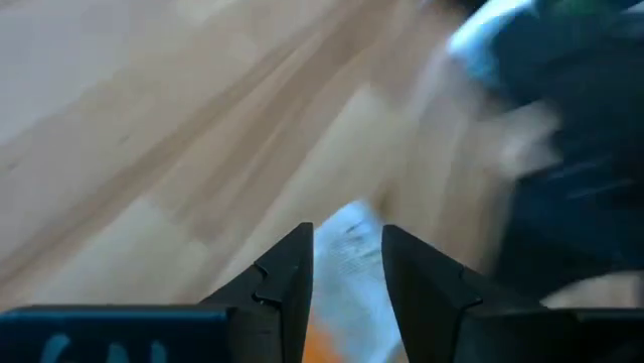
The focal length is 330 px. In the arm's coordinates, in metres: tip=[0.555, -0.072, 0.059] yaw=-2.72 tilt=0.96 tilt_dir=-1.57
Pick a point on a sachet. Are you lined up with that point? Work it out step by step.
Sachet: at (346, 264)
Where the gripper would land, going straight down: (300, 267)
Error right in the image ≈ 0.023 m
Error up in the image ≈ 0.004 m
Image right, in the arm's axes = (cos(yaw), sin(yaw)) = (cos(-2.72), sin(-2.72)) = (-0.912, -0.409)
Image up, in the arm's axes = (-sin(yaw), cos(yaw)) = (0.409, -0.912)
Move = error right * image right + error up * image up = 0.023 * (-0.912, -0.409) + 0.004 * (0.409, -0.912) = (-0.019, -0.013) m
Goal = tip + move = (0.555, -0.072) + (-0.019, -0.013) = (0.536, -0.085) m
Distance to move = sqrt((-0.019)^2 + (-0.013)^2) = 0.023 m
Lined up (within 0.02 m)? 0.023 >= 0.02, so no
